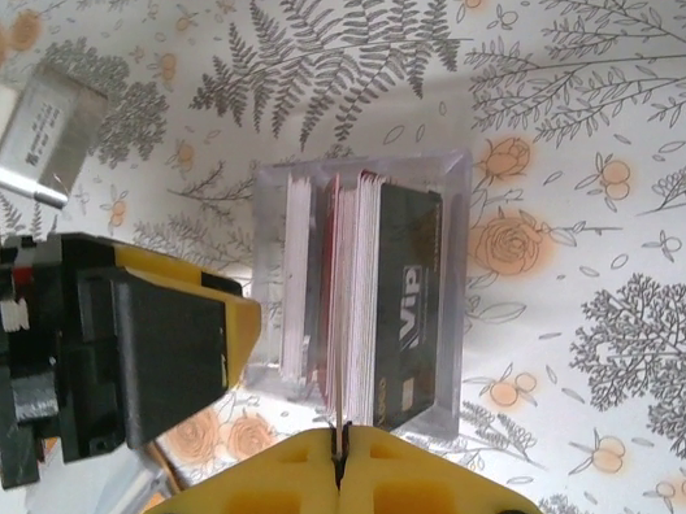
What is the distance between the camera and point (246, 68) (centimeters)? A rough figure will do. Write numbers in words. -> Twenty-nine centimetres.
What is the distance between the camera and point (681, 290) (centimeters)? A rough figure will do. Write numbers in words. -> Twenty-one centimetres.
What is the distance between the camera and point (641, 136) (centimeters)? A rough figure will do. Write numbers in words. -> Twenty-one centimetres.
